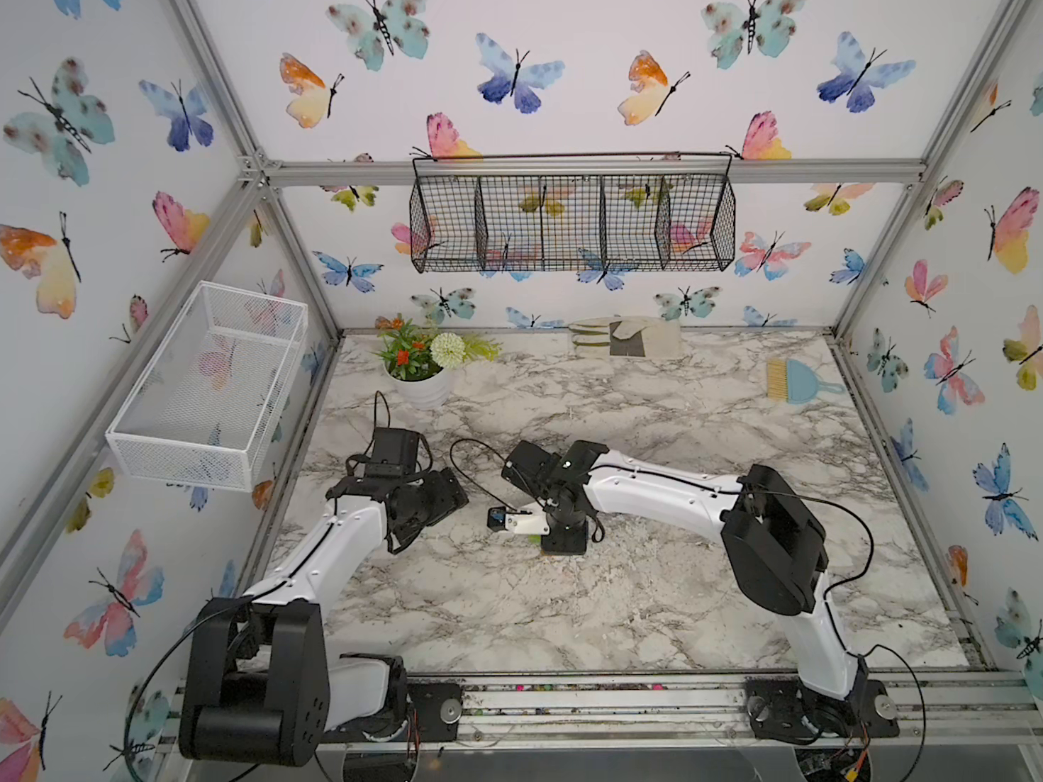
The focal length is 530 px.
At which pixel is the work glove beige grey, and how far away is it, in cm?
(650, 337), 122.6 cm
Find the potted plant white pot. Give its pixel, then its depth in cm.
(434, 389), 104.7 cm
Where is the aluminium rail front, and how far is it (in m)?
(713, 705), 0.765 m
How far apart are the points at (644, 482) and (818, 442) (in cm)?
61.3
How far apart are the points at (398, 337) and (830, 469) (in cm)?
84.6
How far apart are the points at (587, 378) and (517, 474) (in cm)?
45.6
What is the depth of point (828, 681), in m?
0.621
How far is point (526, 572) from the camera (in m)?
0.886
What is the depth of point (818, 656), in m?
0.599
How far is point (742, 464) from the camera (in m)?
1.016
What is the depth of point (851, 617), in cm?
84.1
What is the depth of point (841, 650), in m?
0.604
